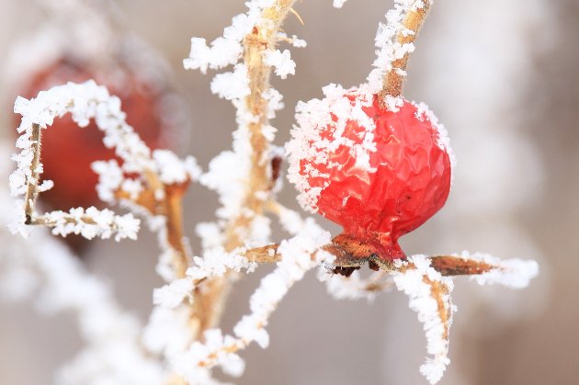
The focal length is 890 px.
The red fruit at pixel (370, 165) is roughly 15 mm across.
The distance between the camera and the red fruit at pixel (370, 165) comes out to 78 mm.
